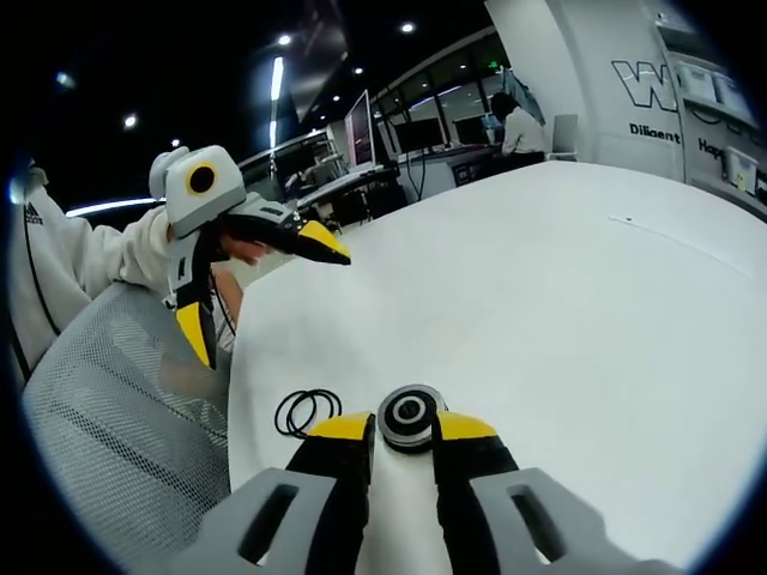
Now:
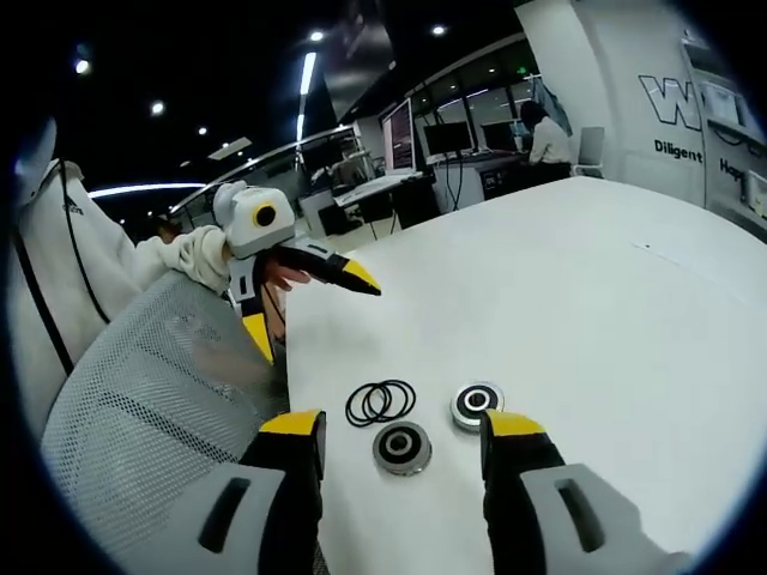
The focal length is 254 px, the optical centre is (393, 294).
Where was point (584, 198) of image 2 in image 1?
[558, 178]
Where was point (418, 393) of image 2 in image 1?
[346, 401]
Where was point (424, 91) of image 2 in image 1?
[396, 91]
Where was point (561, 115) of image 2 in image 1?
[533, 105]
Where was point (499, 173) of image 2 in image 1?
[471, 166]
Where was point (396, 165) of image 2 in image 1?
[358, 161]
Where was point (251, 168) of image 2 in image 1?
hidden
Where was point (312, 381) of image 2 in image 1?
[248, 388]
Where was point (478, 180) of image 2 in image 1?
[450, 174]
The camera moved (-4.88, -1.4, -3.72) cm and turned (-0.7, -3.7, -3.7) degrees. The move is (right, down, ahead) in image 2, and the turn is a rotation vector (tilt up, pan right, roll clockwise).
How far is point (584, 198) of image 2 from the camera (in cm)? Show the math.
Match in image 1: (558, 178)
Lens distortion: too large to triangulate
Estimated depth ≈ 52.8 cm
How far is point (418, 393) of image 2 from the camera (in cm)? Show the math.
Match in image 1: (346, 401)
Lens distortion: too large to triangulate
Estimated depth ≈ 21.5 cm
